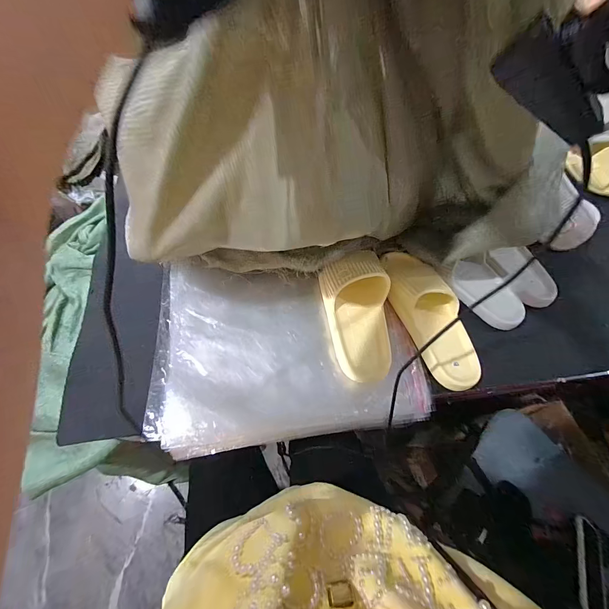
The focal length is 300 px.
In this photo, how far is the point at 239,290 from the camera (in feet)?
1.69

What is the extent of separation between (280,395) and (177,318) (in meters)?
0.20

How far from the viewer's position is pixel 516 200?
0.41m

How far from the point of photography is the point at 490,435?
757 mm

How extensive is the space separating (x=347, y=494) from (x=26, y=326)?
1.303 feet

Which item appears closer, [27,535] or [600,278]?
[600,278]

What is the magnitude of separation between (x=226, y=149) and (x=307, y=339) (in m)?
0.30

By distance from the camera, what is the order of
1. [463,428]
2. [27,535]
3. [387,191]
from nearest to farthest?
[387,191] < [463,428] < [27,535]

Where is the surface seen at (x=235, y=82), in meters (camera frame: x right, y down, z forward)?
(-0.057, -0.183, 0.244)

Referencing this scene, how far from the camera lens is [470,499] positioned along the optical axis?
2.187 feet

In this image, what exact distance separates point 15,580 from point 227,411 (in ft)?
3.46

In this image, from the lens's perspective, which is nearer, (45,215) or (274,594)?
(45,215)

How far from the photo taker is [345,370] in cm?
45.4

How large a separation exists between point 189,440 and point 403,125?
0.47 metres

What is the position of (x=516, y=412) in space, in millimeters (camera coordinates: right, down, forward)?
(567, 288, 794)

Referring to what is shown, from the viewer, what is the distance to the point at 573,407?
2.790 feet

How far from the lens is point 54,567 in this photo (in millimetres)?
940

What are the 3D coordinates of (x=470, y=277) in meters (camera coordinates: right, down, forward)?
(0.328, -0.054, 0.585)

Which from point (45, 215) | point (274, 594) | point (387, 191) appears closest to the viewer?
point (45, 215)

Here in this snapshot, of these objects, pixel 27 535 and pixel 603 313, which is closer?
pixel 603 313

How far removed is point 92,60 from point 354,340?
1.361 feet

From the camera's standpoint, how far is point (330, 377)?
0.46 meters

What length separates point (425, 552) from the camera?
0.705 feet
